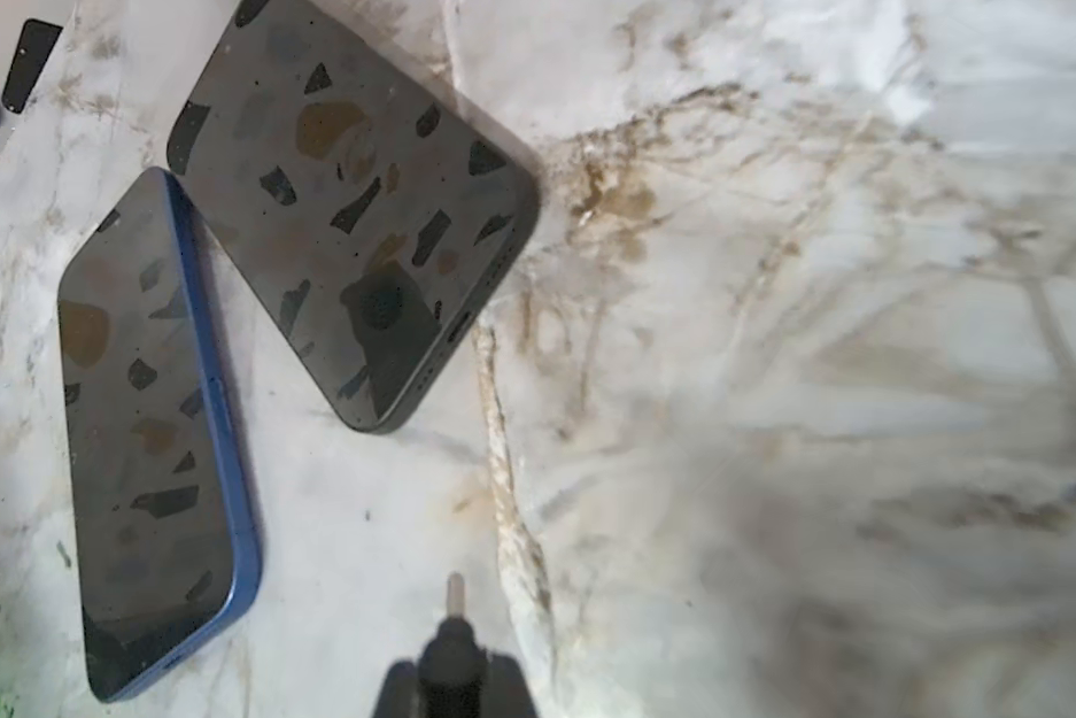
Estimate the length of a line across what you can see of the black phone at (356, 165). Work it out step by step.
Real span ≈ 7.1 cm
Edges: (257, 293), (419, 84)
Span in the image = √((419 - 257)² + (293 - 84)²) = 264 px
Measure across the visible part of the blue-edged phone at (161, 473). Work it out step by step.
Real span ≈ 14.6 cm
Edges: (135, 183), (178, 661)
Span in the image = √((178 - 135)² + (661 - 183)²) = 480 px
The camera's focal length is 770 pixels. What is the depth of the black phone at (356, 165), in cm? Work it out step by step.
Distance from the camera = focal length · real span / span in the image = 770 · 7.1 / 264 = 20.7 cm
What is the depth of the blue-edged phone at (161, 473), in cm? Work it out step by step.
Distance from the camera = focal length · real span / span in the image = 770 · 14.6 / 480 = 23.4 cm
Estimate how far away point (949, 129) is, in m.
0.127
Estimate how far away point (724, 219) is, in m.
0.146
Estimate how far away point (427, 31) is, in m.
0.213
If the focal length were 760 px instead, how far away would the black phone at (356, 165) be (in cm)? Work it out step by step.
Distance from the camera = focal length · real span / span in the image = 760 · 7.1 / 264 = 20.4 cm
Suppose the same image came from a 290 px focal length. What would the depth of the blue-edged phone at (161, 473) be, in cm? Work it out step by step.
Distance from the camera = focal length · real span / span in the image = 290 · 14.6 / 480 = 8.8 cm
